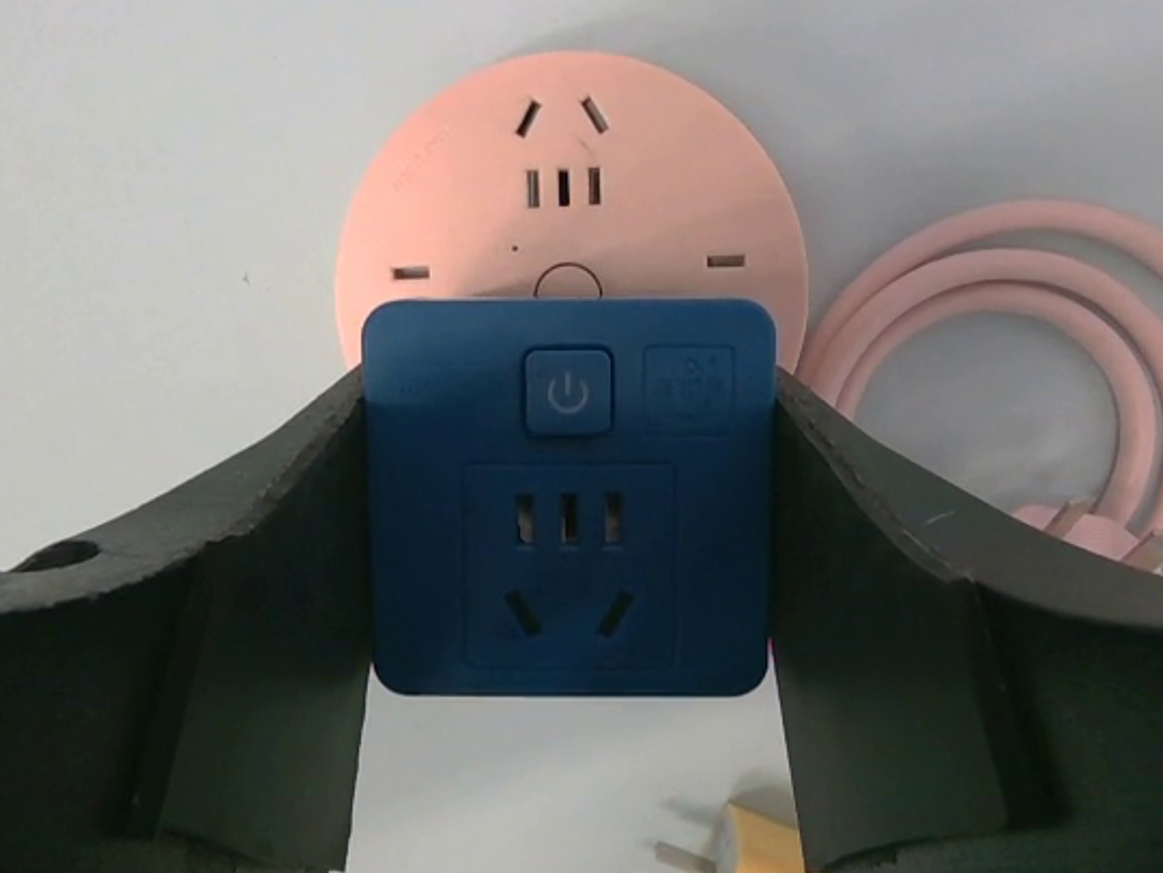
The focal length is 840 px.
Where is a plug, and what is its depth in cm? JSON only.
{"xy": [570, 476], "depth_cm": 12.3}
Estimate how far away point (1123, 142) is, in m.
0.202
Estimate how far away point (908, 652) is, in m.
0.077
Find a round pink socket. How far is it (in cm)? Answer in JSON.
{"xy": [566, 173], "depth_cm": 18.5}
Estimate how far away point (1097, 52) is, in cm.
20.2
